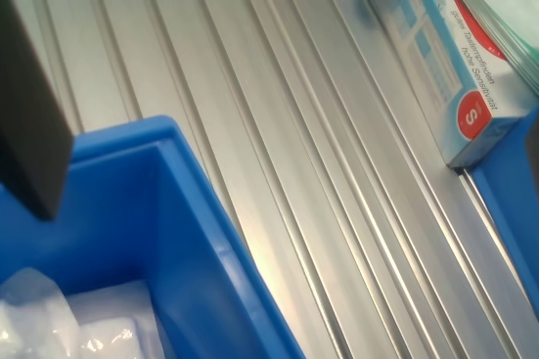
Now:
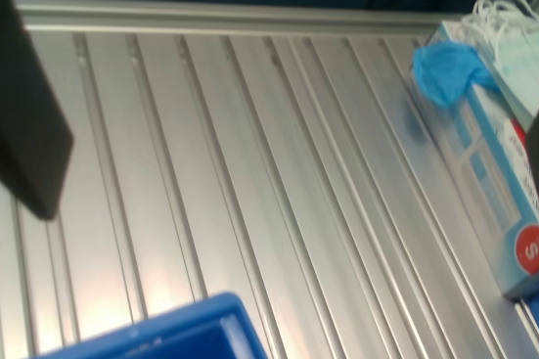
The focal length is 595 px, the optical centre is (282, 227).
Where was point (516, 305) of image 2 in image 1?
[460, 176]
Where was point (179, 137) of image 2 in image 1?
[125, 19]
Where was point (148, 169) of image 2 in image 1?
[94, 49]
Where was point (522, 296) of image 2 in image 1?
[465, 166]
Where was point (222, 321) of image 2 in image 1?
[158, 143]
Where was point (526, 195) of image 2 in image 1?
[466, 64]
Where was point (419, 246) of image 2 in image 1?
[366, 123]
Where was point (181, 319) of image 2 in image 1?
[117, 137]
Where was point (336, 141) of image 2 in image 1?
[284, 25]
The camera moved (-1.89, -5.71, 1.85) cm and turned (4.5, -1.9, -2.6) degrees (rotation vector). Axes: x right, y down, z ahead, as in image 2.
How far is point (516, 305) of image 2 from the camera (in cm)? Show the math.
Same point in image 1: (460, 176)
Lens distortion: small
With the camera's turn undone = (460, 176) rotated by (-4.5, 1.9, 2.6) degrees = (482, 231)
Parallax in y = 231 - 305 = -74 px
Pixels from centre = 231 - 227 = 4 px
Depth = (focal length · move down - pixels from centre · move ahead) / parallax = (595 · (-5.71) - 4 · 1.85) / (-74) = (-3397.45 - 7.4) / (-74) = -3404.85 / (-74) = 46.0 cm
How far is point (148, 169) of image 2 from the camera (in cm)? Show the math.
Same point in image 1: (94, 49)
Lens distortion: small
With the camera's turn undone = (94, 49) rotated by (-4.5, 1.9, 2.6) degrees = (126, 93)
Parallax in y = 93 - 169 = -76 px
Pixels from centre = 93 - 227 = -134 px
Depth = (focal length · move down - pixels from centre · move ahead) / parallax = (595 · (-5.71) - (-134) · 1.85) / (-76) = (-3397.45 - (-247.9)) / (-76) = -3149.55 / (-76) = 41.4 cm
